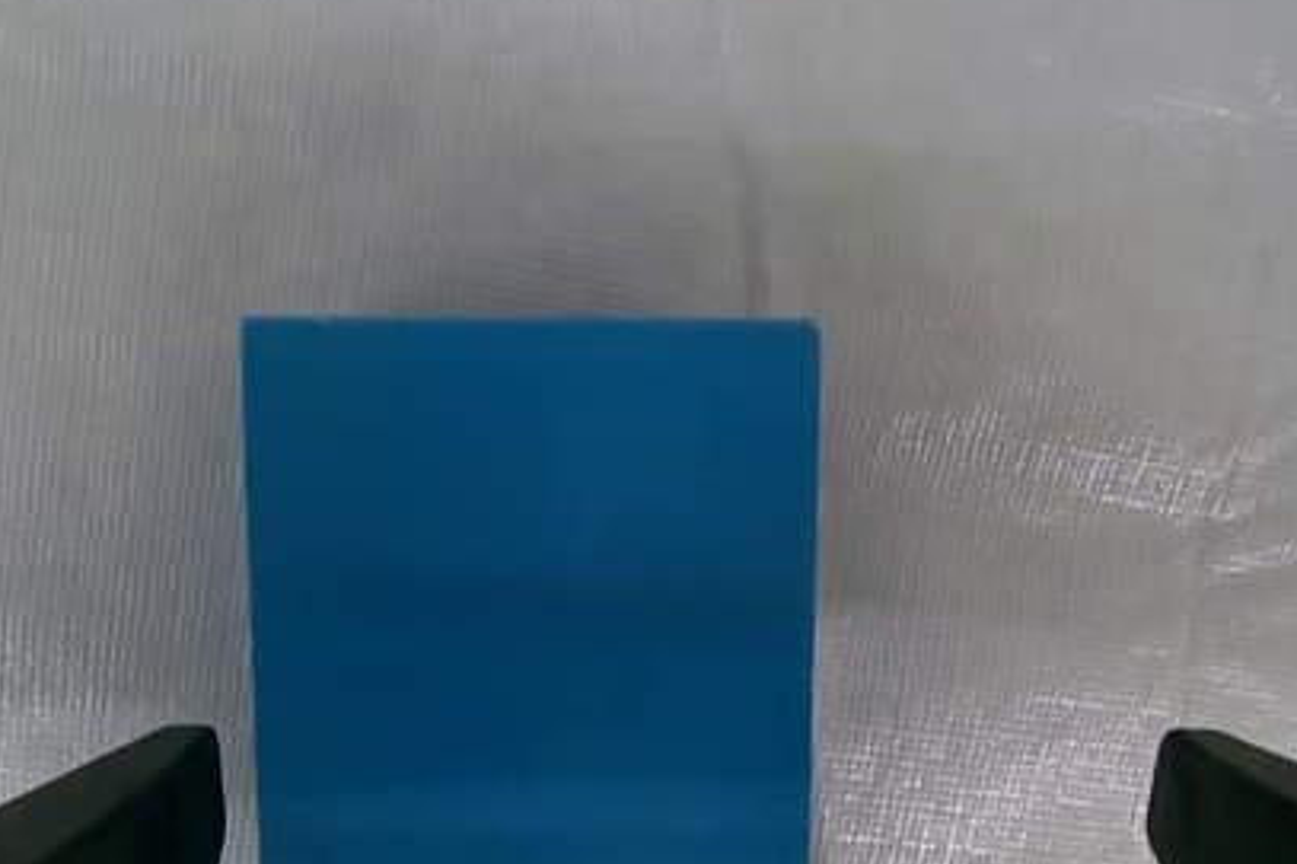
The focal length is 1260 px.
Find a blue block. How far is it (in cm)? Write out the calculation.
Pixel: (524, 824)
Opposite edges: (259, 824), (811, 824)
Size in pixels = 811 - 259 = 552 px
Real size ≈ 3.9 cm
Depth = focal length × real size / size in pixels = 1260 × 3.9 / 552 = 8.9 cm
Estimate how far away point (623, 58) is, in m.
0.122
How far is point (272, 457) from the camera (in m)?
0.084
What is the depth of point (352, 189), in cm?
12.0
